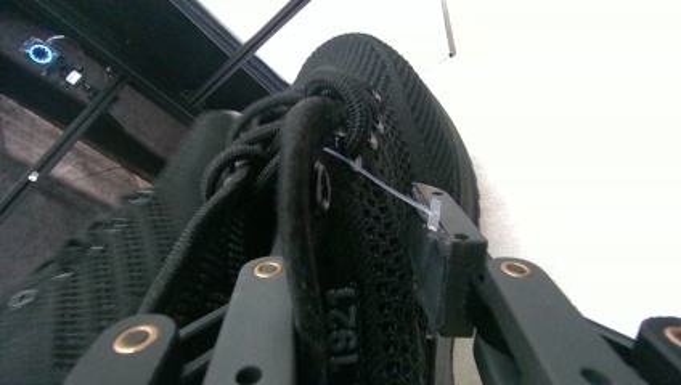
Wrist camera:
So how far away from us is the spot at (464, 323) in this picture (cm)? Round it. about 8cm
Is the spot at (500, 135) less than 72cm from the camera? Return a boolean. true
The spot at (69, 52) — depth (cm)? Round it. about 118cm
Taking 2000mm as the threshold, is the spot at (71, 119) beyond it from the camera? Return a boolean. false
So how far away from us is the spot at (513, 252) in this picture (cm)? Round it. about 34cm
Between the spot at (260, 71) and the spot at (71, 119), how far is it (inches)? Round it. about 27in
